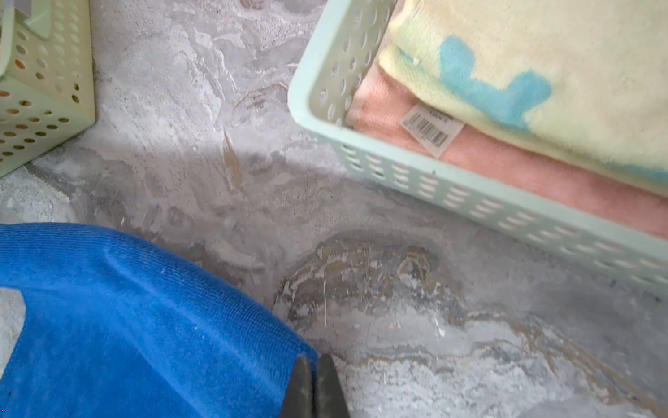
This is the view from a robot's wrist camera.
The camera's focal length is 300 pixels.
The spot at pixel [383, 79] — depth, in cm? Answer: Roughly 18.4 centimeters.
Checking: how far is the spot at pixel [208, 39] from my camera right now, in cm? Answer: 27.3 centimeters or so.
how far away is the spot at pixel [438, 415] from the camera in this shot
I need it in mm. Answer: 177 millimeters.
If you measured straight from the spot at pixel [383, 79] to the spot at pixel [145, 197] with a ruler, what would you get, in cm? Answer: It's about 21.7 centimeters.
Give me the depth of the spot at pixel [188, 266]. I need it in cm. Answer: It's roughly 13.7 centimeters from the lens.
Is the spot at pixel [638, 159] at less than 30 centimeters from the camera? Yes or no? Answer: yes
